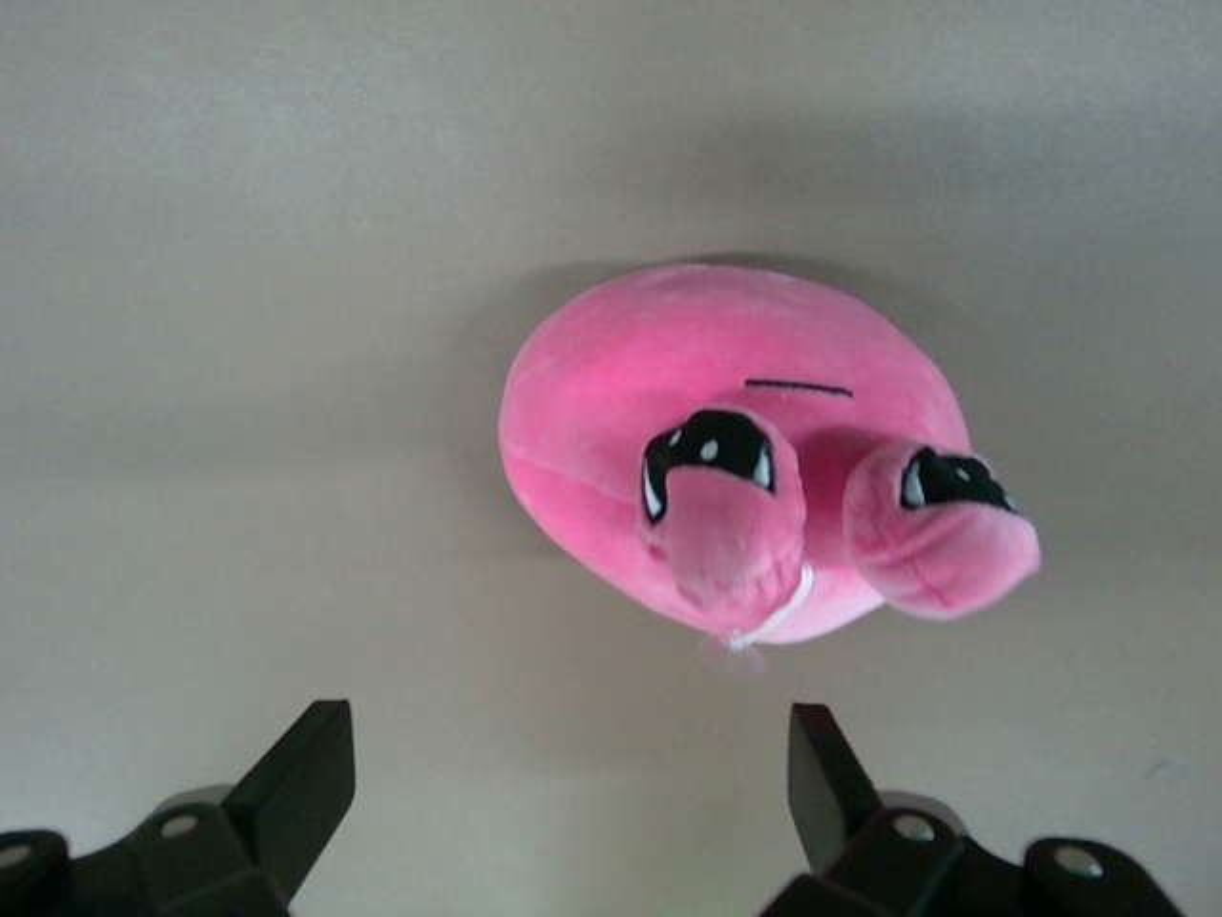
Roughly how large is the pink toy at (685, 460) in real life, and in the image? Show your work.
True span ≈ 16.5 cm
Opposite edges: (512, 486), (960, 419)
Apparent span = √((960 - 512)² + (486 - 419)²) = 453 px
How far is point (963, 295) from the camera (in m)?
0.352
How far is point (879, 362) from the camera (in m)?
0.248
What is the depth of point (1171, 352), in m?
0.366
